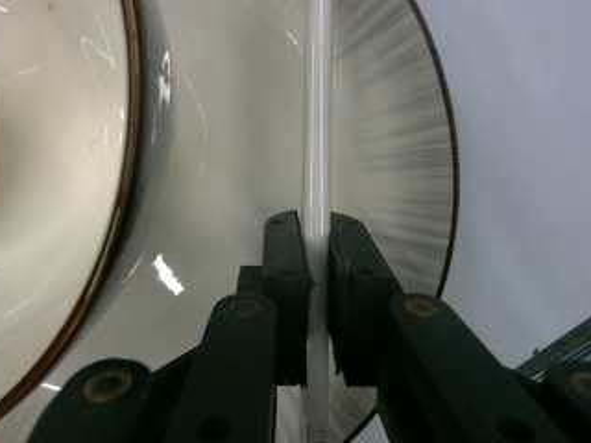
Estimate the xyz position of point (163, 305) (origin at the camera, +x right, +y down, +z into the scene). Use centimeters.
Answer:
(-3.4, 2.1, 10.0)

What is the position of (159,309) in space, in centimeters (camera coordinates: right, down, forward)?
(-3.5, 2.2, 10.0)

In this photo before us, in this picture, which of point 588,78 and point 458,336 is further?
point 588,78

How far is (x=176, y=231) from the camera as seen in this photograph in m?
0.116

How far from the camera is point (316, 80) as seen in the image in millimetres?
86

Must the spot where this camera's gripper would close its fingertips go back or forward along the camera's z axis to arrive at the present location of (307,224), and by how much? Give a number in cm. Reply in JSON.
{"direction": "back", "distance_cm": 2.4}

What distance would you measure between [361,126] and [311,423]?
0.223 feet

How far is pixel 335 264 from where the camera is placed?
0.275 feet

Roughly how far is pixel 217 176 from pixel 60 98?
0.045 meters

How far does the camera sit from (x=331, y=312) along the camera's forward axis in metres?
0.086

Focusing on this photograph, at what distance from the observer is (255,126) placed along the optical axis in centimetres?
11.4

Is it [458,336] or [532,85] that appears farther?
[532,85]

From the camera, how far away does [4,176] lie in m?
0.100

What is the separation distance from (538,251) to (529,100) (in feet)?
0.156

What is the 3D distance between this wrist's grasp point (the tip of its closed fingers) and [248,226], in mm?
19

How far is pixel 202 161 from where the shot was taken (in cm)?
11.4

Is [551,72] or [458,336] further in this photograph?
[551,72]

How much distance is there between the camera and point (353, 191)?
3.85 inches

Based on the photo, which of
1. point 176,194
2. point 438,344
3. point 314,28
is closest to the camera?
point 438,344

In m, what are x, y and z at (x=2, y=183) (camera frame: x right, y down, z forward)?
(-0.076, -0.010, 0.100)

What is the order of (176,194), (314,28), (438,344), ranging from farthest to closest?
(176,194)
(314,28)
(438,344)

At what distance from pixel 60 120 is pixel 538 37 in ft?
0.453

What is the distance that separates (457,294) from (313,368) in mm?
66

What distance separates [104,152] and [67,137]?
0.072ft

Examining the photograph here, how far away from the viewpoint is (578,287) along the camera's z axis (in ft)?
0.443

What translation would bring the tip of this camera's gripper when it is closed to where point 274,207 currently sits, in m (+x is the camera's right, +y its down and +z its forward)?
(-0.010, -0.013, 0.005)

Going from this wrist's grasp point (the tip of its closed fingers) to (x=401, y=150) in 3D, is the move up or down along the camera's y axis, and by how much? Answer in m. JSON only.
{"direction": "up", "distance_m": 0.027}
